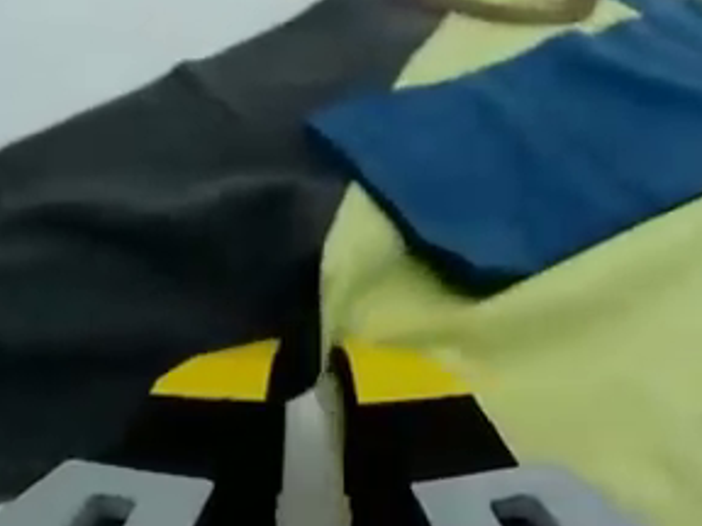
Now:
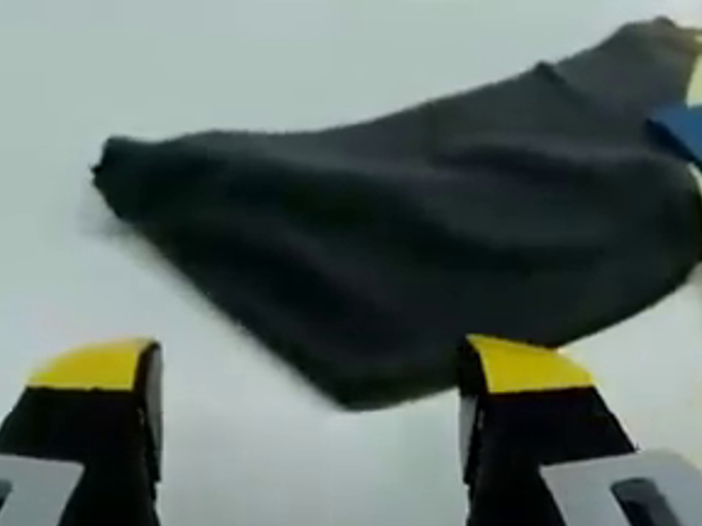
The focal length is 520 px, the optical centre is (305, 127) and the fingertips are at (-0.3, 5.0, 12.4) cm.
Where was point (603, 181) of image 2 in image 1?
[194, 237]
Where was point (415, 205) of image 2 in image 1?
out of view
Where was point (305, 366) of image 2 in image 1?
out of view
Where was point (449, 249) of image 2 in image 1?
out of view
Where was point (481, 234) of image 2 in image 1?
out of view
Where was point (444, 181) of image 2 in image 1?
out of view
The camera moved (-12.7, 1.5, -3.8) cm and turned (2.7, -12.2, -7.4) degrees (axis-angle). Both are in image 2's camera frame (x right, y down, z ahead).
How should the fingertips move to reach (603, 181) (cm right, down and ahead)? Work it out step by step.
Match in image 1: (194, 237)
Lens distortion: too large to triangulate
Depth by eye ≈ 18.4 cm
Right of the camera ≈ 12.0 cm
Down from the camera ≈ 2.2 cm
Offset = (right, down, depth) − fingertips = (12.0, 2.2, 18.4) − (-0.3, 5.0, 12.4) = (12.3, -2.8, 6.0) cm
Would closing now pinch that exact spot? no
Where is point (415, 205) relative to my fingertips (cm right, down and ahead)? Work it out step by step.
Match in image 1: out of view, so can't triangulate
Depth by eye ≈ 17.4 cm
Right of the camera = (x − centre x) × depth ÷ focal length = (415 − 305) × 17.4 ÷ 520 = 3.7 cm
Down from the camera = (y − centre y) × depth ÷ focal length = (205 − 127) × 17.4 ÷ 520 = 2.6 cm
Offset = (right, down, depth) − fingertips = (3.7, 2.6, 17.4) − (-0.3, 5.0, 12.4) = (4.0, -2.4, 5.0) cm
Would closing now pinch that exact spot? no
